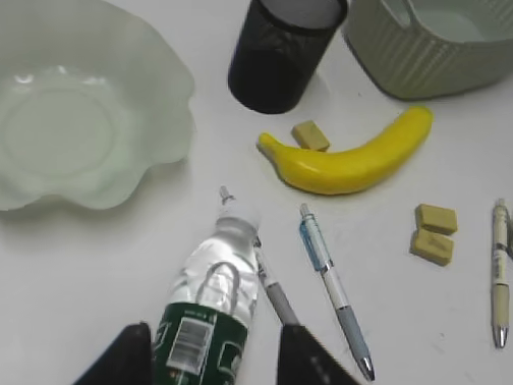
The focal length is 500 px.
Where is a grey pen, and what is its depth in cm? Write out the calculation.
Pixel: (310, 233)
Edge pixels: (301, 209), (370, 380)
Apparent size = √((370 − 301)² + (380 − 209)²) = 184 px
Real size ≈ 14.3 cm
Depth = focal length × real size / apparent size = 500 × 14.3 / 184 = 38.9 cm
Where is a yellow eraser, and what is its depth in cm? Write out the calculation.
Pixel: (438, 219)
Edge pixels: (416, 215), (457, 223)
Apparent size = √((457 − 416)² + (223 − 215)²) = 42 px
Real size ≈ 3.5 cm
Depth = focal length × real size / apparent size = 500 × 3.5 / 42 = 41.7 cm
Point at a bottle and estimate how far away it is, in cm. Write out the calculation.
Pixel: (207, 320)
Edge pixels: (162, 319), (245, 339)
Apparent size = √((245 − 162)² + (339 − 319)²) = 85 px
Real size ≈ 5.5 cm
Depth = focal length × real size / apparent size = 500 × 5.5 / 85 = 32.4 cm
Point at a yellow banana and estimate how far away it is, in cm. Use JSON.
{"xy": [347, 172], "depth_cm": 41.8}
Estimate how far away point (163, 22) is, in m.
0.503
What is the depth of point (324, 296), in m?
0.395
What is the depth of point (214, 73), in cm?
48.4
